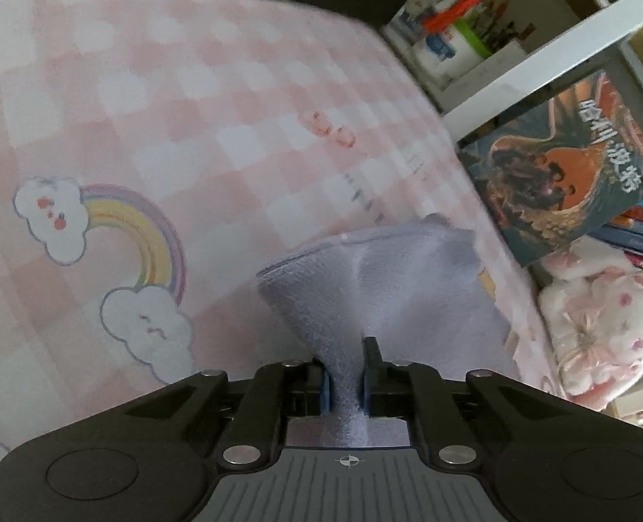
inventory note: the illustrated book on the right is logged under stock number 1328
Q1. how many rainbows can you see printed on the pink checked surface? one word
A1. One

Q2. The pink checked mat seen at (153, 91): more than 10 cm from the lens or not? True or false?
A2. True.

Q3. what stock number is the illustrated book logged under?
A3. stock number 1328

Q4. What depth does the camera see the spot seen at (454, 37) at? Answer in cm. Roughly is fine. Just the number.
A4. 43

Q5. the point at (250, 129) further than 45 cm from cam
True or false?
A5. False.

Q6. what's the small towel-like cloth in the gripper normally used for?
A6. It's normally used for wiping or drying things.

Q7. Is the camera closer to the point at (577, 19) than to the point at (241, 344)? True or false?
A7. False.

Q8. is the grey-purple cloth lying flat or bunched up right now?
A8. bunched up

